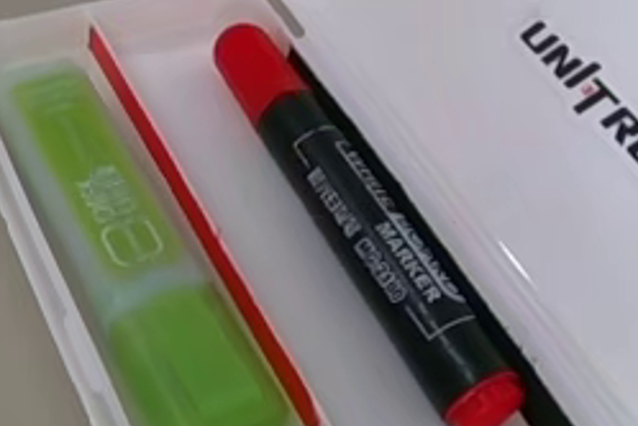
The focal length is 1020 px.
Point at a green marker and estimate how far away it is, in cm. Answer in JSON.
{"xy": [198, 383], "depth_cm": 21.0}
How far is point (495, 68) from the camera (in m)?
0.242
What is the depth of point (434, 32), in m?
0.253
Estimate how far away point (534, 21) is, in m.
0.234
